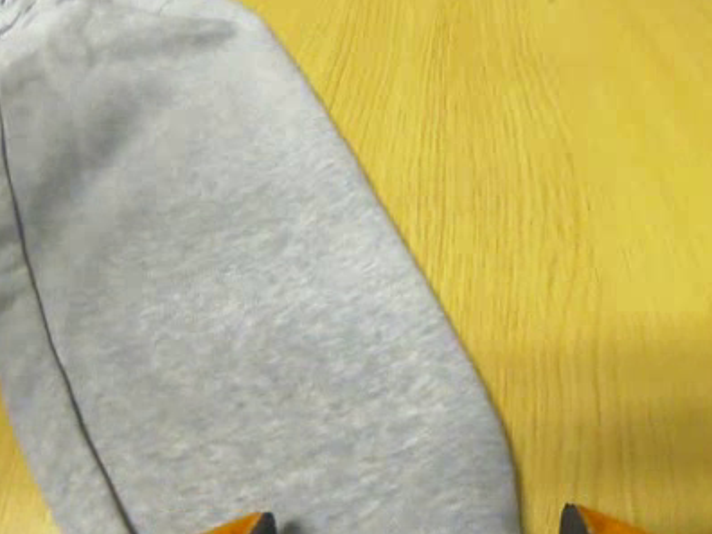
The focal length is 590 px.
Operator: Tell me: pixel <132, 51> or pixel <480, 489>, which is nearer the camera? Answer in JSON.
Robot: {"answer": "pixel <480, 489>"}
Operator: What's the distance between pixel <117, 103> and pixel <132, 51> (inches)? Answer in JSON.
Robot: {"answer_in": 2.2}
Operator: I want the one farther from the camera, pixel <649, 391> or pixel <263, 148>. Answer in JSON.
Robot: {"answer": "pixel <263, 148>"}
Operator: Could you estimate how far pixel <74, 123> is from the camera (inches)? Answer in JSON.
Robot: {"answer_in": 11.0}
Operator: From this vantage point, how far off is pixel <117, 103> (inches)? Answer in JSON.
Robot: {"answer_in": 11.4}
Operator: How far off is pixel <74, 123> from pixel <649, 391> (inches)? Answer in JSON.
Robot: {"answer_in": 12.0}
Operator: From the camera, how far is pixel <694, 78> (inches)? Answer in JSON.
Robot: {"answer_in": 11.5}
